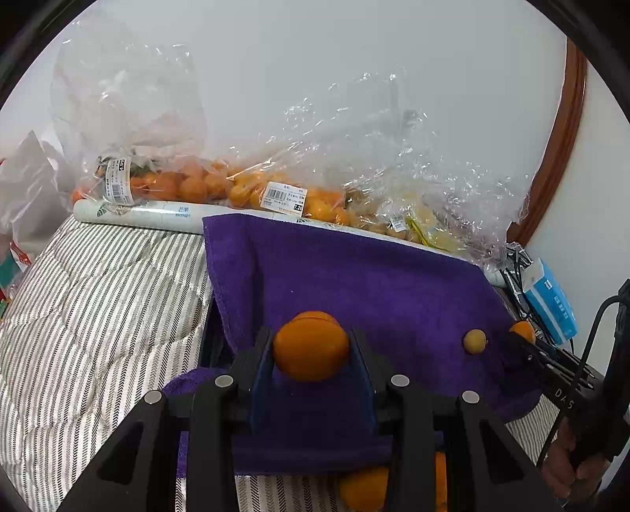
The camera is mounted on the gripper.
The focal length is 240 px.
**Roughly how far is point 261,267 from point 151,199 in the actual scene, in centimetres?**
My estimate is 15.7 centimetres.

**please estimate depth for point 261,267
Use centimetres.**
I'd estimate 22.0 centimetres.

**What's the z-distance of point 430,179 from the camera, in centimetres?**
Around 31.5 centimetres.

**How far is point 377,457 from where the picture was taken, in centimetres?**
10.0 centimetres or so.

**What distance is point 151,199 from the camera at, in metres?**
Estimated at 0.223 metres.

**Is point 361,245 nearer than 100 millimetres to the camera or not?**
no

